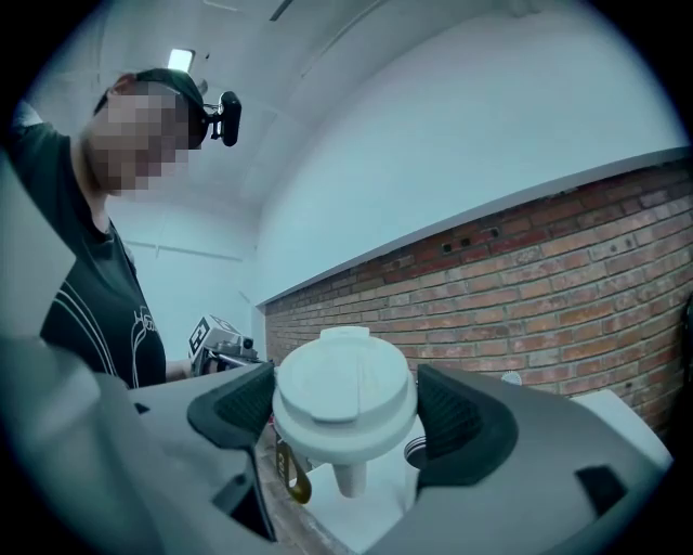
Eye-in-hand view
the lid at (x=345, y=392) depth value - 6 cm
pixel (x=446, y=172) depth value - 48 cm
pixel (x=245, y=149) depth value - 148 cm
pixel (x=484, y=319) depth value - 47 cm
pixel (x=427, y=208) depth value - 53 cm
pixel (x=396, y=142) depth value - 65 cm
